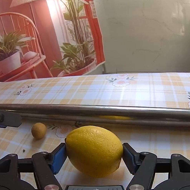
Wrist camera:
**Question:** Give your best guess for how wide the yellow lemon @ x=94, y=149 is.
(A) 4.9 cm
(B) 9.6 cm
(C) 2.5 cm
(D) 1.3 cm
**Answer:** A

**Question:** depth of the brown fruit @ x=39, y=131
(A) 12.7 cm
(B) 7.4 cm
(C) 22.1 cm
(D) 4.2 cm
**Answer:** C

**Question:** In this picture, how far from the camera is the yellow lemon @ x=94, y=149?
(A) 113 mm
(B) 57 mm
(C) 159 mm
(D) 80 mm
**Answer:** A

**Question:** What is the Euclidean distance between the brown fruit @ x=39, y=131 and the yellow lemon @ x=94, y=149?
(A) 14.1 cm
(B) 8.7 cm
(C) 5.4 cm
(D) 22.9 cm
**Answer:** A

